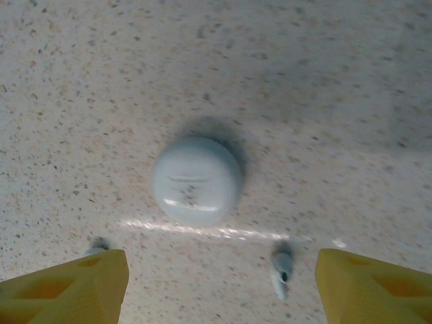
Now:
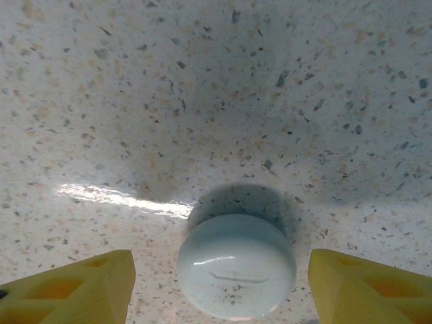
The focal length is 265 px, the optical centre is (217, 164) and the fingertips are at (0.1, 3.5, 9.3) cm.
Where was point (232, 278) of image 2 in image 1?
[184, 179]
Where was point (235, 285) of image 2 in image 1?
[188, 185]
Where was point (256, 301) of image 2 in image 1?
[208, 200]
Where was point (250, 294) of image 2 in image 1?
[201, 194]
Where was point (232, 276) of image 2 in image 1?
[184, 177]
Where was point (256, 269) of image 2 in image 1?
[201, 169]
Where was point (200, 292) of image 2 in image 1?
[164, 197]
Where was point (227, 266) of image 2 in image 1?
[179, 169]
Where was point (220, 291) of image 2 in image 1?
[179, 194]
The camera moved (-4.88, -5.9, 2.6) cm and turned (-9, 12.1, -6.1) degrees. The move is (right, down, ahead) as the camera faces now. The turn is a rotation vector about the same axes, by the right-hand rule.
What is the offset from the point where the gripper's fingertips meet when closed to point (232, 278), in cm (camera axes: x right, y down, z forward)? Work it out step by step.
Match in image 1: (184, 179)
Lens distortion: small
With the camera's turn undone = (184, 179) rotated by (9, -12.1, 6.1) degrees = (125, 130)
Parallax in y = 130 − 278 = -148 px
Pixels from centre = 130 − 164 = -34 px
Depth = (focal length × move down − pixels from centre × move ahead) ÷ parallax = (265 × (-5.9) − (-34) × 2.6) ÷ (-148) = (-1563.5 − (-88.4)) ÷ (-148) = -1475.1 ÷ (-148) = 10.0 cm
Right of the camera = (x − centre x) × depth ÷ focal length = (232 − 217) × 10.0 ÷ 265 = 0.6 cm
Down from the camera = (y − centre y) × depth ÷ focal length = (278 − 164) × 10.0 ÷ 265 = 4.3 cm
From the fingertips = (right, down, depth) − fingertips = (0.6, 4.3, 10.0) − (0.1, 3.5, 9.3) = (0.5, 0.8, 0.7) cm
Would the fingertips close on that exact spot? maybe
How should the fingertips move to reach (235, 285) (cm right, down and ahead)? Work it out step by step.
Match in image 1: (188, 185)
Lens distortion: small
With the camera's turn undone = (188, 185) rotated by (9, -12.1, 6.1) degrees = (129, 137)
Parallax in y = 137 − 285 = -148 px
Pixels from centre = 137 − 164 = -27 px
Depth = (focal length × move down − pixels from centre × move ahead) ÷ parallax = (265 × (-5.9) − (-27) × 2.6) ÷ (-148) = (-1563.5 − (-70.2)) ÷ (-148) = -1493.3 ÷ (-148) = 10.1 cm
Right of the camera = (x − centre x) × depth ÷ focal length = (235 − 217) × 10.1 ÷ 265 = 0.7 cm
Down from the camera = (y − centre y) × depth ÷ focal length = (285 − 164) × 10.1 ÷ 265 = 4.6 cm
From the fingertips = (right, down, depth) − fingertips = (0.7, 4.6, 10.1) − (0.1, 3.5, 9.3) = (0.6, 1.1, 0.8) cm
Would the fingertips close on that exact spot? maybe
